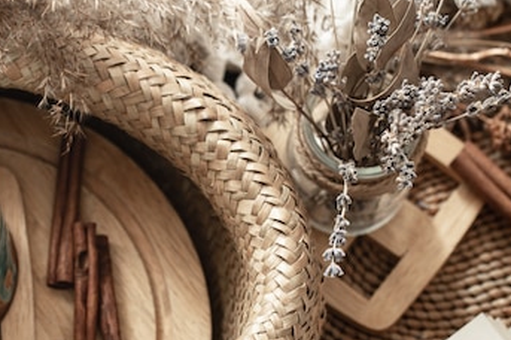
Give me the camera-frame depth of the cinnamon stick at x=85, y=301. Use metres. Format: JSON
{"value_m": 0.891}
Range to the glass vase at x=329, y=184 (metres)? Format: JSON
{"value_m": 0.893}
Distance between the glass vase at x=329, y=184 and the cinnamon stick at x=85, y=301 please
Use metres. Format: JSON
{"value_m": 0.144}
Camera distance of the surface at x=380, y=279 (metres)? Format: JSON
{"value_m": 0.976}
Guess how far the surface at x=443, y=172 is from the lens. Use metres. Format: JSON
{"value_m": 0.990}
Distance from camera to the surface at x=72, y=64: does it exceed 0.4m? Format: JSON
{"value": true}
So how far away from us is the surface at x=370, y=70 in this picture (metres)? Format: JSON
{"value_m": 0.841}
